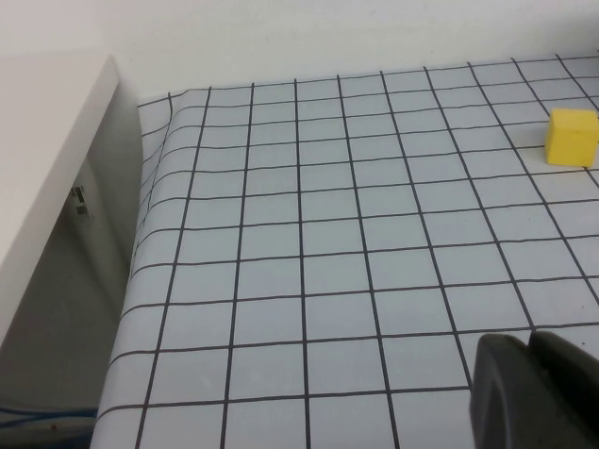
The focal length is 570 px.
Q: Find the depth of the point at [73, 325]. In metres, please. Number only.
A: 0.969
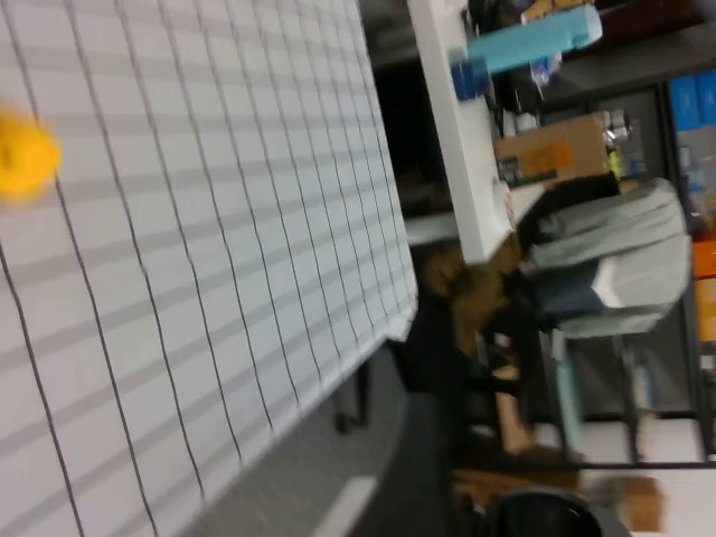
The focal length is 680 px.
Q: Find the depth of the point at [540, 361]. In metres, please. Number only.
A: 2.215
